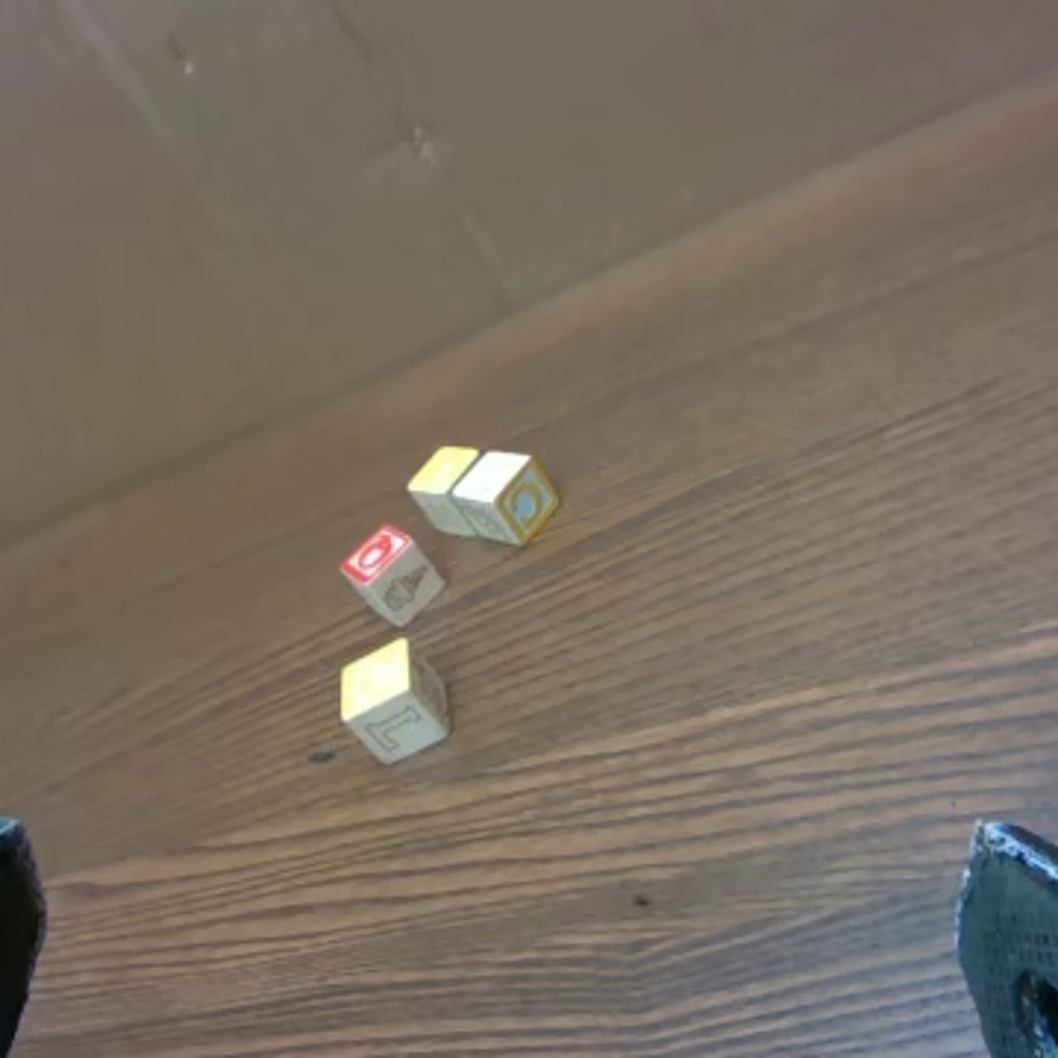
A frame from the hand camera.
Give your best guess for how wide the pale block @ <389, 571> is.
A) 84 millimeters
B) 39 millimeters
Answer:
B)
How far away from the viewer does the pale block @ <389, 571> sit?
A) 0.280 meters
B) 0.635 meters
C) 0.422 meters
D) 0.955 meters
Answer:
C)
